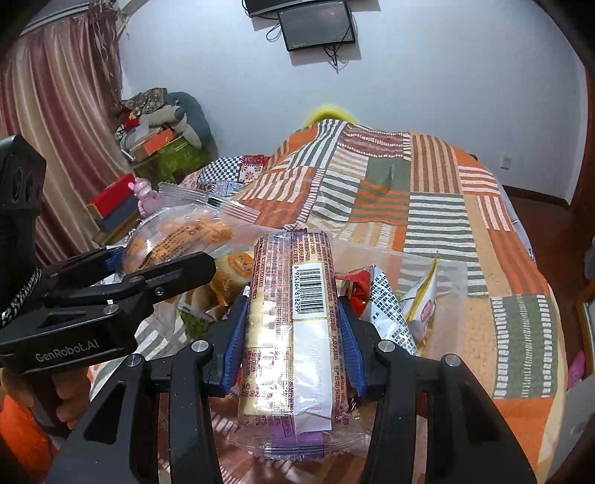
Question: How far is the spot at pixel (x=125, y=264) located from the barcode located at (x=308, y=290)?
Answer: 0.123 metres

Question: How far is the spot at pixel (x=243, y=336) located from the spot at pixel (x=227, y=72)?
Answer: 1.668 metres

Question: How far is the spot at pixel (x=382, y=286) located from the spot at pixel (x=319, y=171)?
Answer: 0.401 metres

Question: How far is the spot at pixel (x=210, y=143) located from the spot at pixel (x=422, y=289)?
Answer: 1.790 metres

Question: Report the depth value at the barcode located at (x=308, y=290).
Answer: 0.106 metres

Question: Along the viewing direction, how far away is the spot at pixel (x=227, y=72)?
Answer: 1.171 metres

